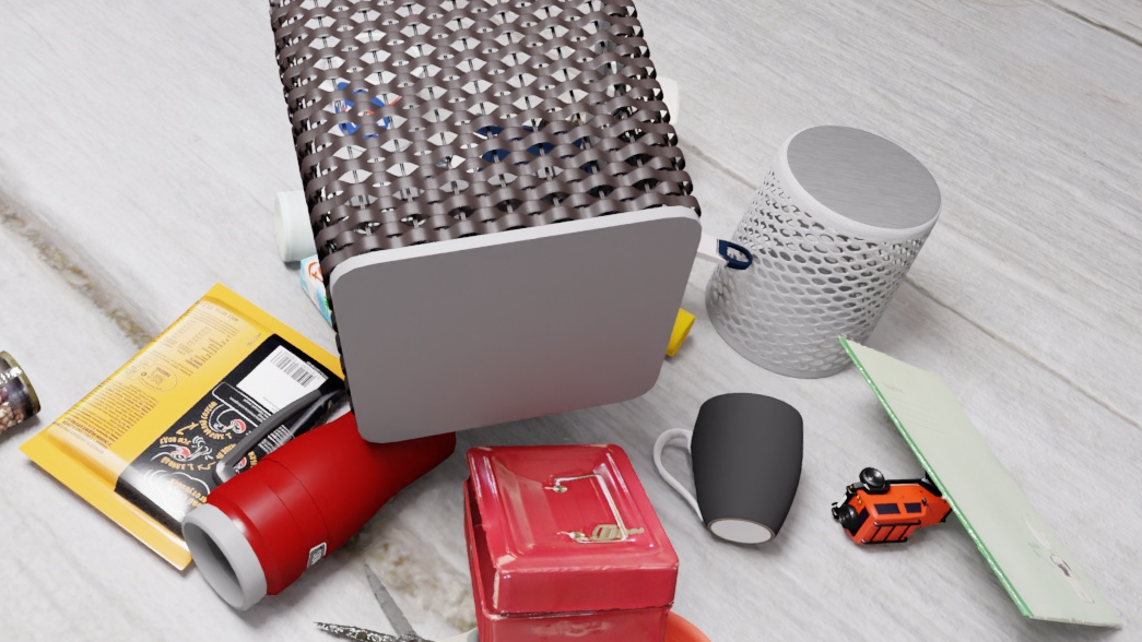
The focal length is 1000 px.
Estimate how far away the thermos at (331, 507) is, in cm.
73.7
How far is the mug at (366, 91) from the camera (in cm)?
106.2
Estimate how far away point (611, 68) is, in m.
0.959
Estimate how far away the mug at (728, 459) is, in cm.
80.3
